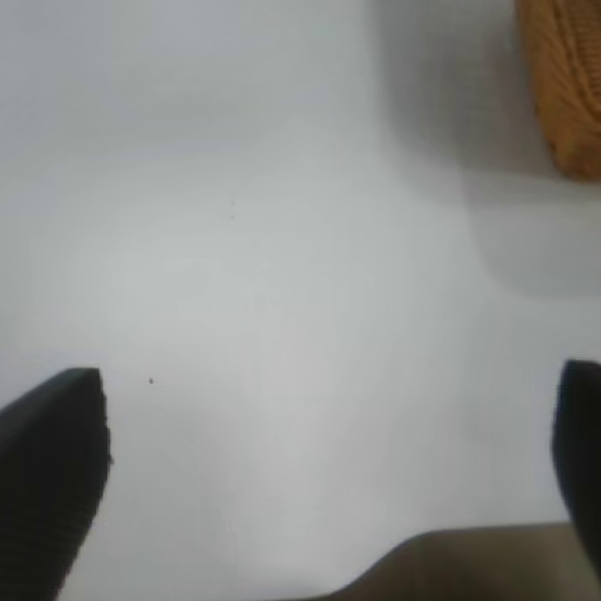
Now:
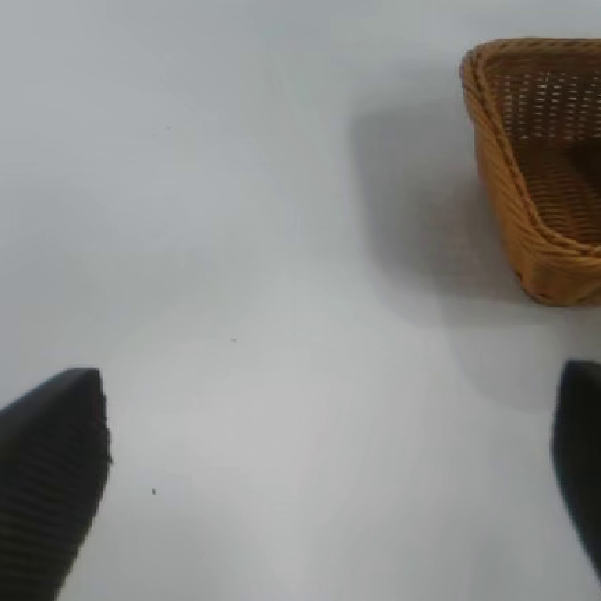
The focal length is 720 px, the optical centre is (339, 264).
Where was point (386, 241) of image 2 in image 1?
[405, 98]
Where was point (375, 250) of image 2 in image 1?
[392, 108]
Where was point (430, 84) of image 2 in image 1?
out of view
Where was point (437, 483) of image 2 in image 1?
[446, 373]
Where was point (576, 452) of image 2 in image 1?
on the gripper
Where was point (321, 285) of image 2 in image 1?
[329, 149]
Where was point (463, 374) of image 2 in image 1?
[481, 256]
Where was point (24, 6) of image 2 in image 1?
out of view
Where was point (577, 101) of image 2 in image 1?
out of view
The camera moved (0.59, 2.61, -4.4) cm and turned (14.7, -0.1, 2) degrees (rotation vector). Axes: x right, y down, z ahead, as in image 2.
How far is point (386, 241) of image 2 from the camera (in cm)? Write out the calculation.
Match in image 1: (405, 98)
Lens distortion: small
Without the rotation = (405, 98) rotated by (-14.7, 0.1, -2) degrees = (402, 283)
Shift in y = 283 − 241 = 42 px
Pixels from centre = 283 − 264 = 19 px
Depth = (focal length × move down − pixels from centre × move ahead) / shift = (720 × 2.61 − 19 × (-4.4)) / 42 = (1879.2 − (-83.6)) / 42 = 1962.8 / 42 = 46.7 cm
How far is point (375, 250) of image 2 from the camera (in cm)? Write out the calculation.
Match in image 1: (392, 108)
Lens distortion: small
Without the rotation = (392, 108) rotated by (-14.7, 0.1, -2) degrees = (390, 293)
Shift in y = 293 − 250 = 43 px
Pixels from centre = 293 − 264 = 29 px
Depth = (focal length × move down − pixels from centre × move ahead) / shift = (720 × 2.61 − 29 × (-4.4)) / 43 = (1879.2 − (-127.6)) / 43 = 2006.8 / 43 = 46.7 cm
